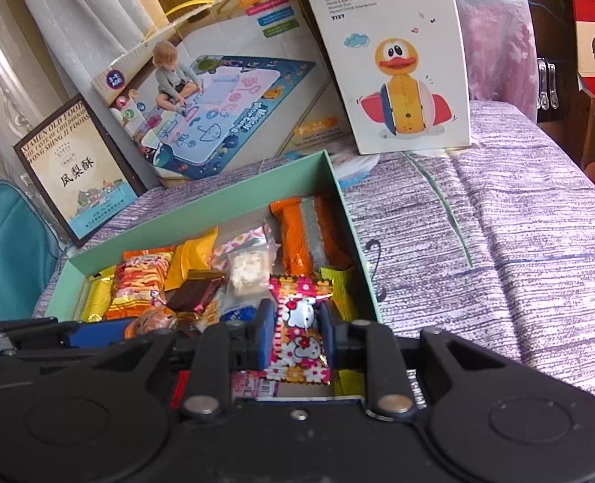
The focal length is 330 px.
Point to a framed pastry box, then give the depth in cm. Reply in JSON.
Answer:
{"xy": [76, 171], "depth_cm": 46.1}

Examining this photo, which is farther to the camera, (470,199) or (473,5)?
(473,5)

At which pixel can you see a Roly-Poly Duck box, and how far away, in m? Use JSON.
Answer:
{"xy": [391, 46], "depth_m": 0.271}

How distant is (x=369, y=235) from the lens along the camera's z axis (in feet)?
0.987

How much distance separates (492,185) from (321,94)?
9.19 inches

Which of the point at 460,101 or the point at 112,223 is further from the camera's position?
the point at 112,223

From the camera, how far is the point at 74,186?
46.8 cm

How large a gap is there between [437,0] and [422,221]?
20.9 centimetres

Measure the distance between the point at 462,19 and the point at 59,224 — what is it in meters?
0.773

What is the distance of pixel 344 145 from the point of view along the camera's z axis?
16.30 inches

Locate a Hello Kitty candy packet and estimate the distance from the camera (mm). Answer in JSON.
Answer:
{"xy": [298, 330], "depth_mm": 131}

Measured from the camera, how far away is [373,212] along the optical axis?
12.48 inches

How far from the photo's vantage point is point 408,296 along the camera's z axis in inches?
9.67

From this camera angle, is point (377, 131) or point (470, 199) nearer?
point (470, 199)

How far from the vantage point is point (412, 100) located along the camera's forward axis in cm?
31.2

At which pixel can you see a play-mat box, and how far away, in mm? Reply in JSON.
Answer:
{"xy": [218, 95], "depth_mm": 390}

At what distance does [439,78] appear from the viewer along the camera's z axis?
0.925 feet

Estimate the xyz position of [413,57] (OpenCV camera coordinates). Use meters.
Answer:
(0.114, -0.180, 0.273)

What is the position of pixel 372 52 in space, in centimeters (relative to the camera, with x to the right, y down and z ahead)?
(7.5, -18.6, 28.2)

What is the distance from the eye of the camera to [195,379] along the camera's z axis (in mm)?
64

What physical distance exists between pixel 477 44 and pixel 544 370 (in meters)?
0.423
